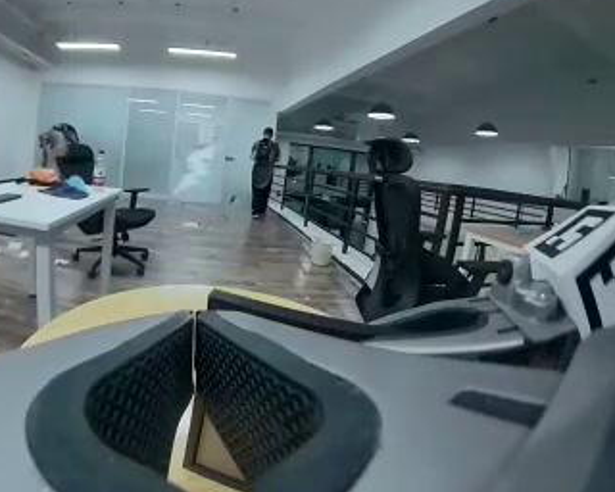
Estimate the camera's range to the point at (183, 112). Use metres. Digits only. 4.994
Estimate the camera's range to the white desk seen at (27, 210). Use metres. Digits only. 0.681
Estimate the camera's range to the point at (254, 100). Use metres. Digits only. 5.462
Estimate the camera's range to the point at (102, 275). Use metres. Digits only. 1.472
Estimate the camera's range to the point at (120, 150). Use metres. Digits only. 4.717
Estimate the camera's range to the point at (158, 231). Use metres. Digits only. 3.297
